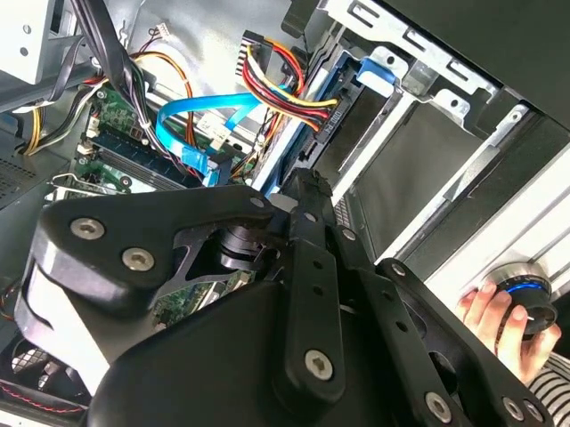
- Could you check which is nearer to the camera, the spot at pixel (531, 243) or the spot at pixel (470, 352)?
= spot at pixel (470, 352)
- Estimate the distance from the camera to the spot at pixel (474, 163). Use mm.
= 165
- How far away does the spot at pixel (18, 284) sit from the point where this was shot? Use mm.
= 373
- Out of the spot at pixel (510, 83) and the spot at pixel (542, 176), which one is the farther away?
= spot at pixel (542, 176)
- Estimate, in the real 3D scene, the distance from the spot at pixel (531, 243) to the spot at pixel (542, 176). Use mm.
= 81
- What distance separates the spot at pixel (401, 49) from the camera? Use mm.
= 151
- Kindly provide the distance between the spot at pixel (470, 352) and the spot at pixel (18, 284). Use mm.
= 437
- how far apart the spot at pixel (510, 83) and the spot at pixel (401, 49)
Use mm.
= 46
